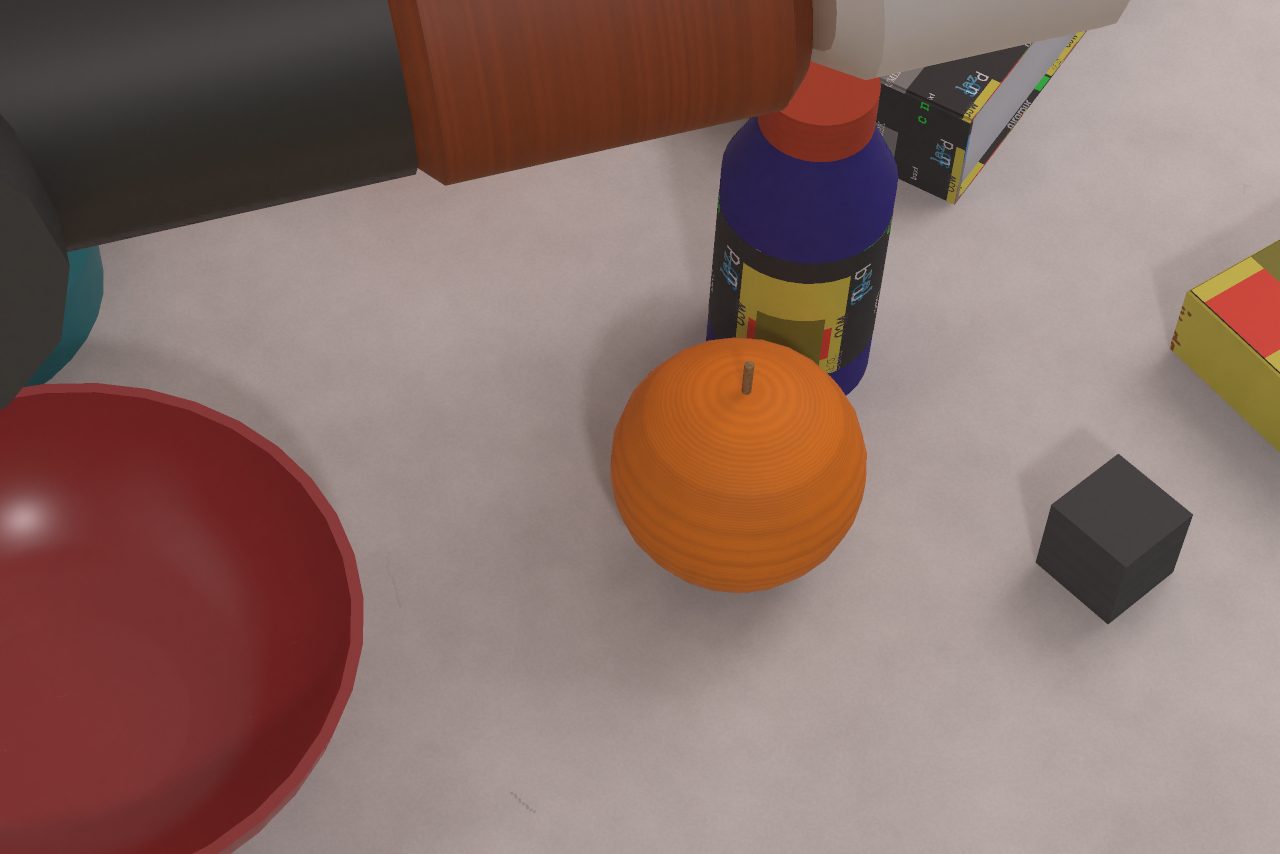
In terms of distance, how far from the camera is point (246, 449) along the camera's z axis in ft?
2.130

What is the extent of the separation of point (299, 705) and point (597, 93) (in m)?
0.356

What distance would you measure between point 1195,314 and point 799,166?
0.135 m

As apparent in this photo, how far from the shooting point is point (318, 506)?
63.5 cm

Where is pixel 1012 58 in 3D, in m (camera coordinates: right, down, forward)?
(0.109, -0.108, 0.756)

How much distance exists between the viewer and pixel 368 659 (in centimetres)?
66.1

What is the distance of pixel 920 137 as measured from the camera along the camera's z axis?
755mm

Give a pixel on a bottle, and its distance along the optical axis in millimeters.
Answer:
(806, 225), 658 millimeters

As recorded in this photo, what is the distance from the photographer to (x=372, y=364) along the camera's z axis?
0.721 metres

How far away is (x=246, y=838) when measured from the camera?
1.917 feet

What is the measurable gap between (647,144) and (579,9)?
19.17 inches

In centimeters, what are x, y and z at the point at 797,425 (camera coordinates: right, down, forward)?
(3.9, 0.0, 63.9)

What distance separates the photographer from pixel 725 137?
0.781 metres

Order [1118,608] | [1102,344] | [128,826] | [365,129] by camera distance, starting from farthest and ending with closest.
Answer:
[1102,344], [1118,608], [128,826], [365,129]

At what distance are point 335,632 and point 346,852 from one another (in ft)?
0.175

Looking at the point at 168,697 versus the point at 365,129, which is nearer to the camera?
the point at 365,129

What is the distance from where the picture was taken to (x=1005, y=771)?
647 mm

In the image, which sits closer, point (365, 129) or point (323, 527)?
point (365, 129)
